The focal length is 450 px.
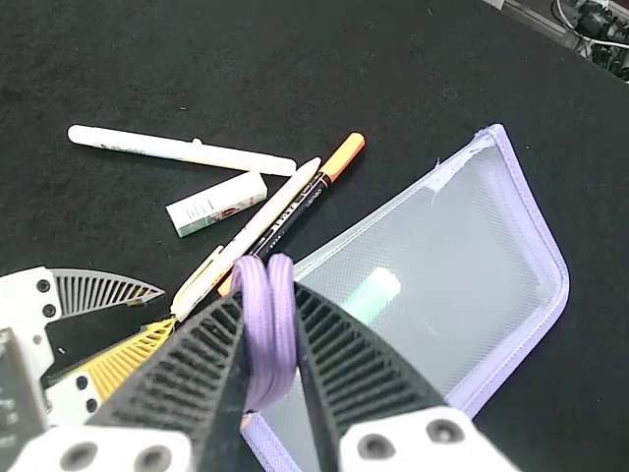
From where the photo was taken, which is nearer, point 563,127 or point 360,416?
point 360,416

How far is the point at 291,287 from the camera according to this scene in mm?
129

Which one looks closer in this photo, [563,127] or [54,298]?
[54,298]

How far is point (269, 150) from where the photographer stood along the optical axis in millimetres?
300

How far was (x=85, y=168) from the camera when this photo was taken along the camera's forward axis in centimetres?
28.7

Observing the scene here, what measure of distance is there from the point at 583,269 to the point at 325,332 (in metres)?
0.248

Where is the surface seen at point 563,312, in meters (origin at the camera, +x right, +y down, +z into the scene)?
(0.158, 0.050, 0.279)

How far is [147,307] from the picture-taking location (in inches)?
10.22

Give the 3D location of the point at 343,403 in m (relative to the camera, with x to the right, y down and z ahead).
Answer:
(0.007, 0.034, 0.089)

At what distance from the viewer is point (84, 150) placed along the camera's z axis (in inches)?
11.46

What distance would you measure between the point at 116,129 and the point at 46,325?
0.430 ft

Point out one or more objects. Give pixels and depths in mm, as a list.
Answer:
- green-and-white stick [369, 295]: 272 mm
- purple strap [265, 335]: 119 mm

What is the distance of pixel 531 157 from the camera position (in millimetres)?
315

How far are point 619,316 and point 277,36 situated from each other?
30.2 cm

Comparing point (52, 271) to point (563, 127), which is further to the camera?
point (563, 127)

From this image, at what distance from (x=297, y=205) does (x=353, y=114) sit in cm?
8.5

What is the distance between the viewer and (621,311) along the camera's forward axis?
0.924ft

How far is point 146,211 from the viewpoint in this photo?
0.918 feet
